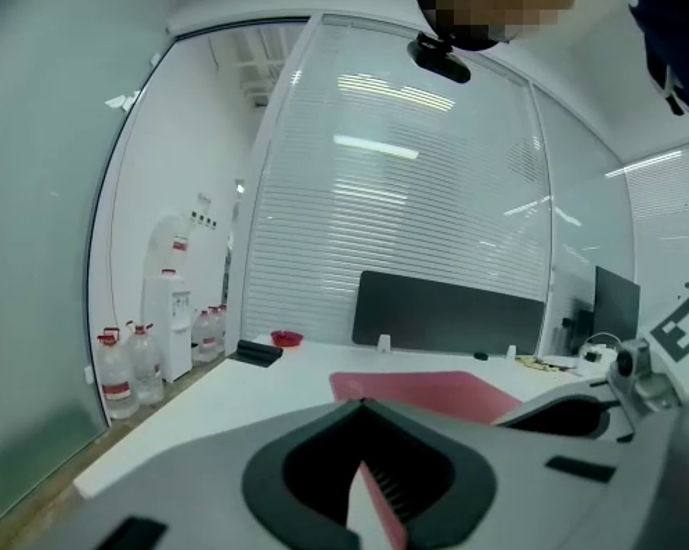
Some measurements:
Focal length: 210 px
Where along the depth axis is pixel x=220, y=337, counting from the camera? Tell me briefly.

The camera sees pixel x=220, y=337 at a depth of 206.7 cm.

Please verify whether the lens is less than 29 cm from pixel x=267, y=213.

No.

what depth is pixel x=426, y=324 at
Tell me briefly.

The scene depth at pixel x=426, y=324 is 63.9 cm.

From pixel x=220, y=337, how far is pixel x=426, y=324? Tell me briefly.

From pixel x=220, y=337 to pixel x=426, y=324 it is 223.4 cm.

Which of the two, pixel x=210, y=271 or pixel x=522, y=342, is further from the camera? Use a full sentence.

Checking pixel x=210, y=271 against pixel x=522, y=342, the farther from the camera turns out to be pixel x=210, y=271.

